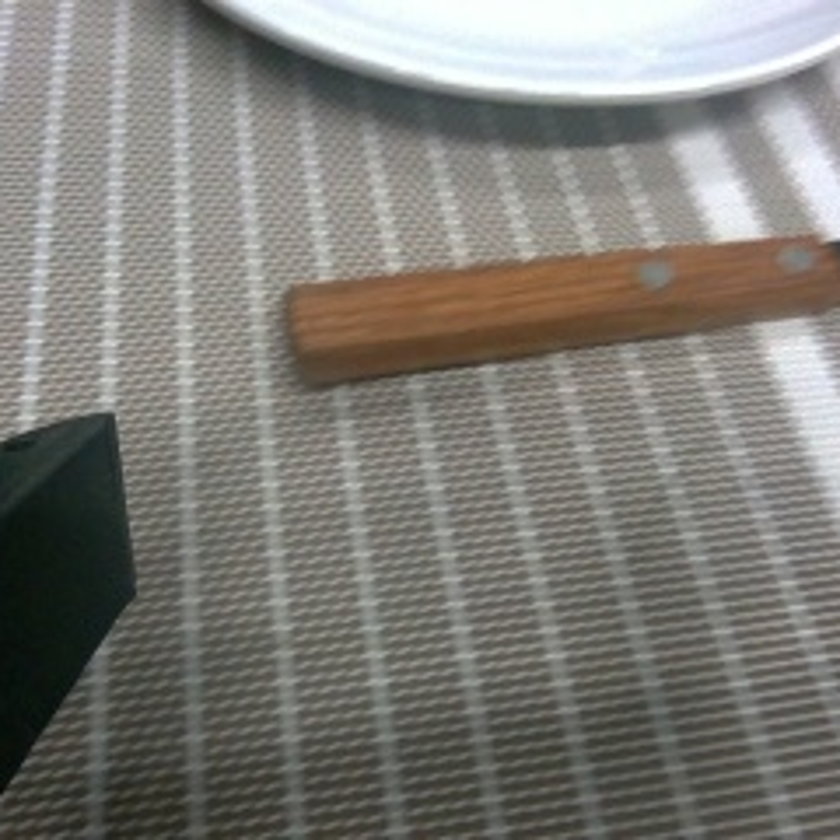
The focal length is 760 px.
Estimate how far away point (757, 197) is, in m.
0.155
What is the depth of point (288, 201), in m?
0.148
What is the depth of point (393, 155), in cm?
15.6
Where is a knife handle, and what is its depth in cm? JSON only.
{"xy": [565, 306], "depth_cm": 12.8}
